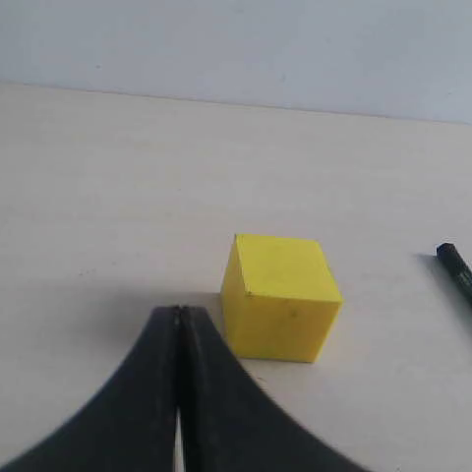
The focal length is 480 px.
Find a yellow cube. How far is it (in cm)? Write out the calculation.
Pixel: (279, 296)
Edges: (275, 359), (287, 238)
Apparent size = sqrt((287 - 275)^2 + (359 - 238)^2) = 122 px
Actual size: about 8.2 cm
Depth = focal length * actual size / apparent size = 480 * 8.2 / 122 = 32.3 cm
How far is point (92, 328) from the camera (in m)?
0.336
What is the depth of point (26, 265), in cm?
38.0
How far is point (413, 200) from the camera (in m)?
0.522
